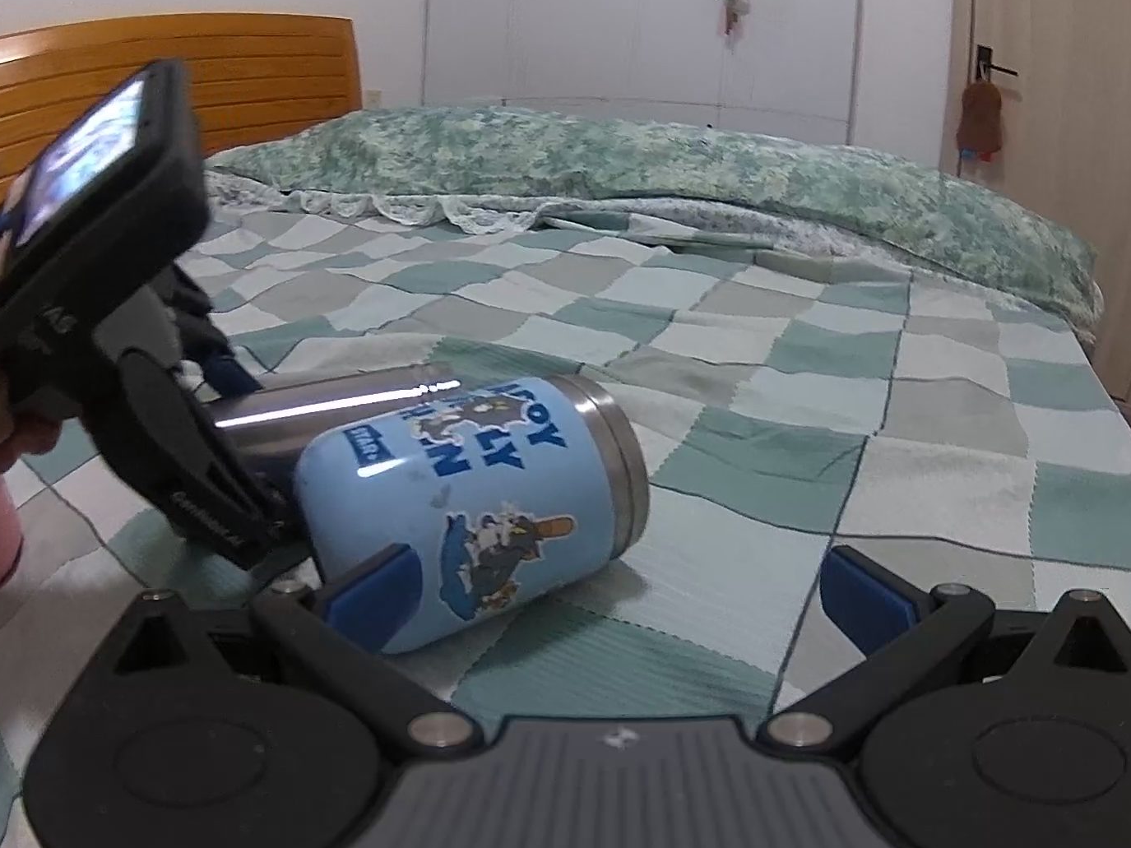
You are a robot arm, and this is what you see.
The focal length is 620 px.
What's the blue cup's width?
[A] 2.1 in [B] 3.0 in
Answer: B
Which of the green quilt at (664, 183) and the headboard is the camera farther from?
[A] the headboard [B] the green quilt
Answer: A
